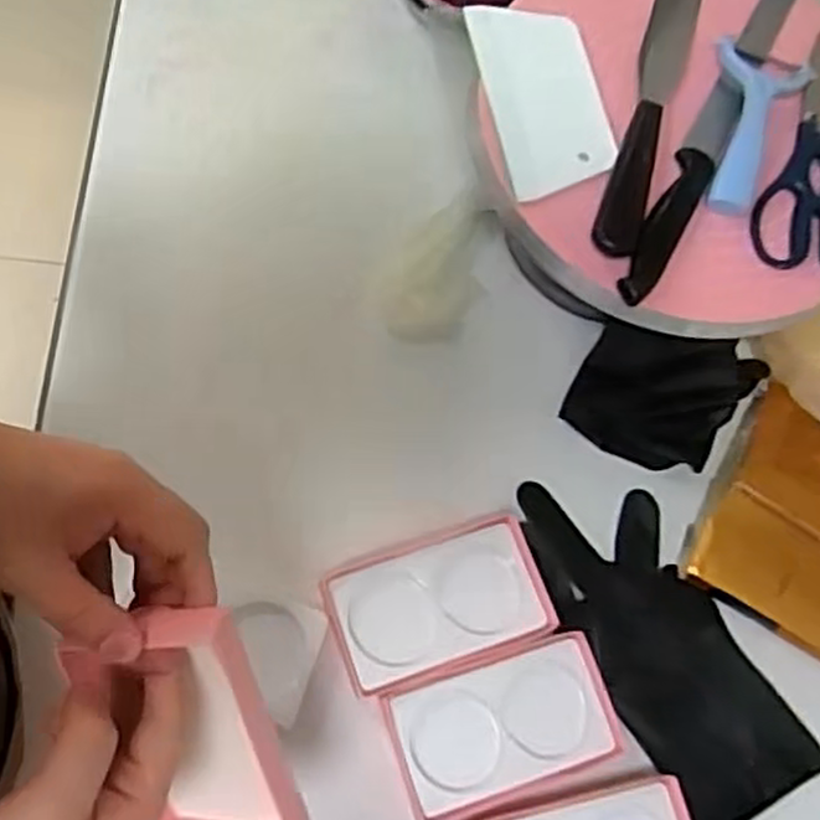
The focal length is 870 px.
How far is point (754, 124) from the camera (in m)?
0.562
